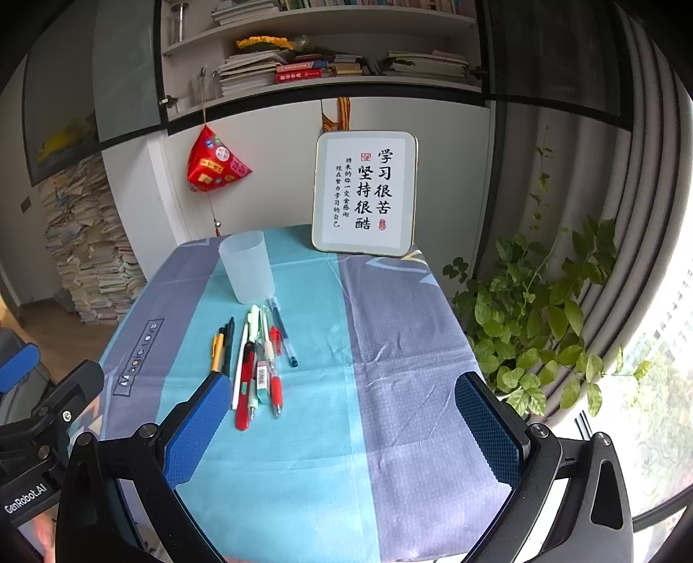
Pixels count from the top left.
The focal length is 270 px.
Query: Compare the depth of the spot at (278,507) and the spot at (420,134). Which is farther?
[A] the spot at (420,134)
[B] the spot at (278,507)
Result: A
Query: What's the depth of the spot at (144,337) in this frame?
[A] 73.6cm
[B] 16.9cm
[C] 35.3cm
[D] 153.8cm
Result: C
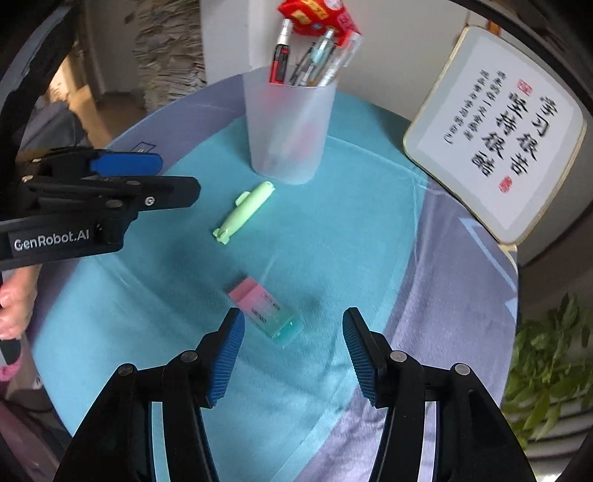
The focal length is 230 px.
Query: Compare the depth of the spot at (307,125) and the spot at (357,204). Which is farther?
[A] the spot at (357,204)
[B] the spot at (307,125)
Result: A
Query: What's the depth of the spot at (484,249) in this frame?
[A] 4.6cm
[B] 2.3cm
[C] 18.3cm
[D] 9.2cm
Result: C
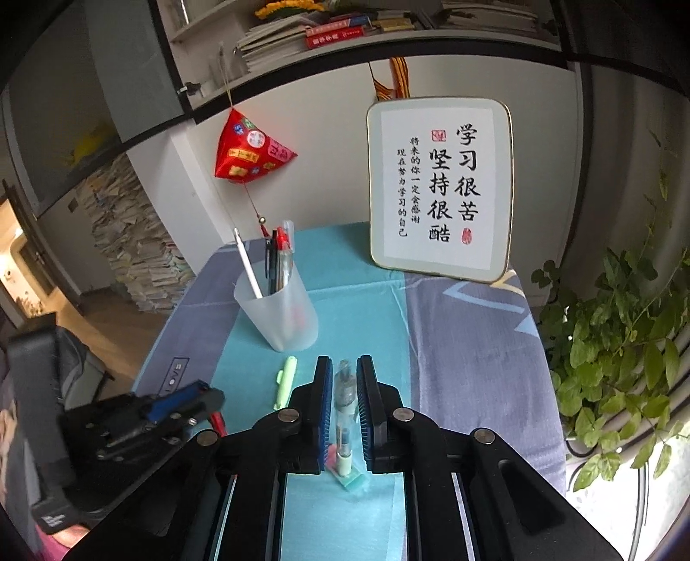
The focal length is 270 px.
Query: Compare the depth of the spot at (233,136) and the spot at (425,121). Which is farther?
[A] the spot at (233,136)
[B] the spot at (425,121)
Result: A
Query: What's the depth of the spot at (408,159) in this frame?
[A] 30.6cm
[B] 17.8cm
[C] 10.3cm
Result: A
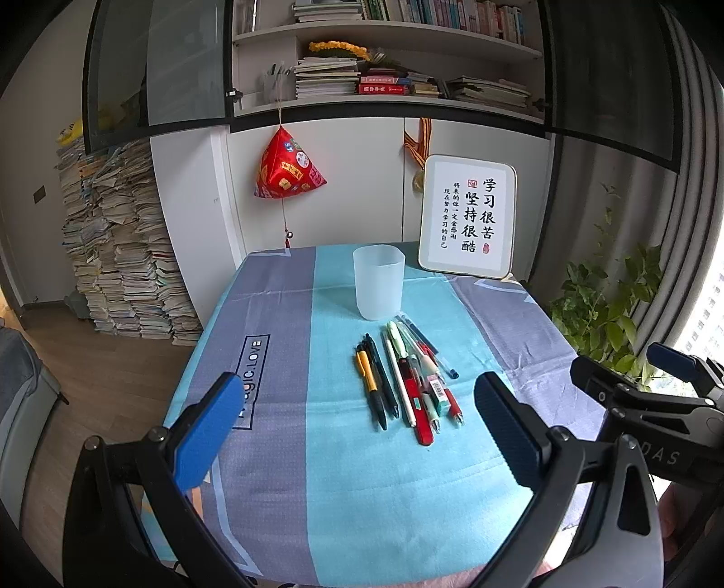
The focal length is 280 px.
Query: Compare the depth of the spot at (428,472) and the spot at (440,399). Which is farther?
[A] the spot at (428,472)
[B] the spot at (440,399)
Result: B
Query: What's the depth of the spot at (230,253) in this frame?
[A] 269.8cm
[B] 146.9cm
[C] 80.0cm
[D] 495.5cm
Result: C
